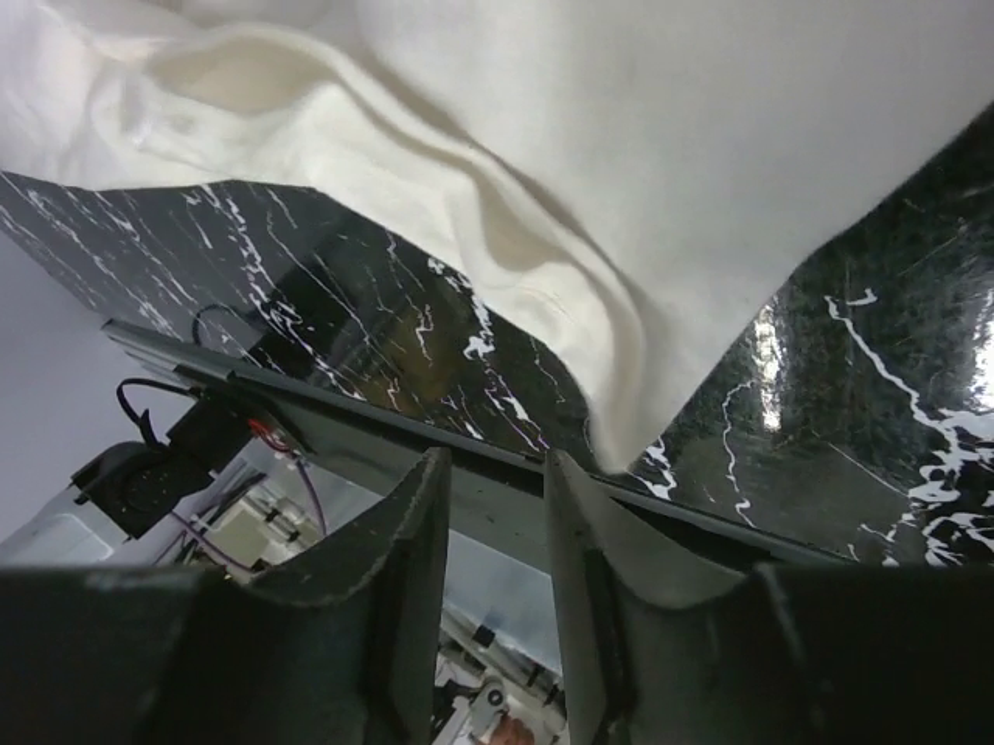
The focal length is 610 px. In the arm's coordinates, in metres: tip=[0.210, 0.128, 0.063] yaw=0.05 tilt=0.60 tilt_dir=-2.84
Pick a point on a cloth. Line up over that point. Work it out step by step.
Cloth: at (626, 166)
Going straight down, the gripper lands at: (603, 309)
Error right in the image ≈ -0.002 m
Error up in the image ≈ 0.049 m
Image right, in the arm's axes = (cos(yaw), sin(yaw)) = (cos(0.05), sin(0.05)) = (0.999, 0.050)
Image up, in the arm's axes = (-sin(yaw), cos(yaw)) = (-0.050, 0.999)
Move = error right * image right + error up * image up = -0.002 * (0.999, 0.050) + 0.049 * (-0.050, 0.999) = (-0.004, 0.049) m
Target = tip + move = (0.210, 0.128) + (-0.004, 0.049) = (0.206, 0.177) m
Distance to move = sqrt((-0.004)^2 + 0.049^2) = 0.049 m
Lined up already (within 0.02 m)? 0.049 >= 0.02, so no
